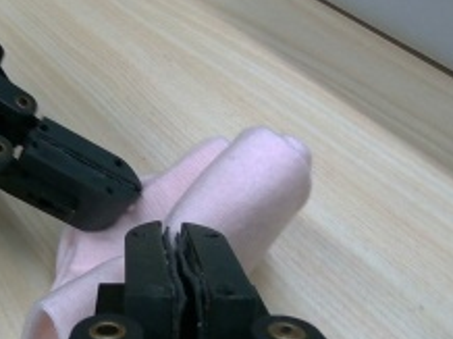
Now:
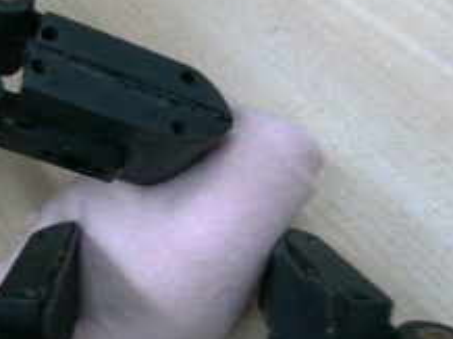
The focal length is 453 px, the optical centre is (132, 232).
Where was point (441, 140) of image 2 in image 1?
[335, 184]
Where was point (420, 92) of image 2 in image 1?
[321, 158]
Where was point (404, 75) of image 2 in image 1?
[311, 148]
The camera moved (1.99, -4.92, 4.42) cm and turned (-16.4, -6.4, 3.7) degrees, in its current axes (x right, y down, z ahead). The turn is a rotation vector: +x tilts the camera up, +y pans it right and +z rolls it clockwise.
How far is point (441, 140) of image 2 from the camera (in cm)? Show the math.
Match in image 1: (335, 184)
Lens distortion: small
Without the rotation = (335, 184) rotated by (16.4, 6.4, -3.7) degrees = (411, 20)
Disparity in y = 20 - 140 = -120 px
Pixels from centre = 20 - 232 = -212 px
Depth = (focal length * move down - pixels from centre * move ahead) / disparity = (453 * (-4.92) - (-212) * 4.42) / (-120) = (-2228.76 - (-937.04)) / (-120) = -1291.72 / (-120) = 10.8 cm
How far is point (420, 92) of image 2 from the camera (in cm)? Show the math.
Match in image 1: (321, 158)
Lens distortion: small
Without the rotation = (321, 158) rotated by (16.4, 6.4, -3.7) degrees = (397, -12)
Disparity in y = -12 - 92 = -104 px
Pixels from centre = -12 - 232 = -244 px
Depth = (focal length * move down - pixels from centre * move ahead) / disparity = (453 * (-4.92) - (-244) * 4.42) / (-104) = (-2228.76 - (-1078.48)) / (-104) = -1150.28 / (-104) = 11.1 cm
